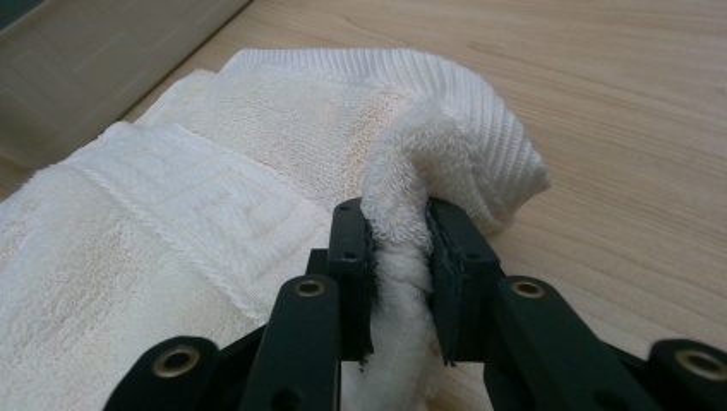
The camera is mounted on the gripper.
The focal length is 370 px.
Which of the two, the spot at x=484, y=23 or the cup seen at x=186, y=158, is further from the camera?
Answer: not in this picture
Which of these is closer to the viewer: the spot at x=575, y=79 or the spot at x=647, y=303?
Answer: spot at x=647, y=303
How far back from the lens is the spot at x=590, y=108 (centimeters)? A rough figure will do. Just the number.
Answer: 17
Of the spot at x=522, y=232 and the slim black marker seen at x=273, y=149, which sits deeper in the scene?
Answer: not in frame
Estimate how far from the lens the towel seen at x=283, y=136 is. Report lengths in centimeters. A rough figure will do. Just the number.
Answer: 12
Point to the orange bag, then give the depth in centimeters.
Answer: can't see any orange bag
